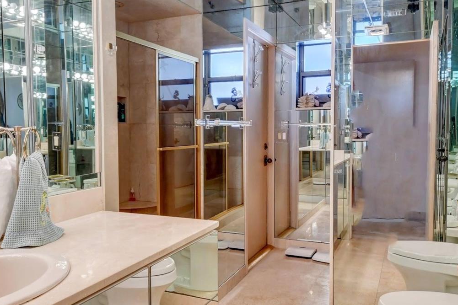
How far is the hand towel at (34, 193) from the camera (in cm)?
113.9
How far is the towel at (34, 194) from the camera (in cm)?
113.9
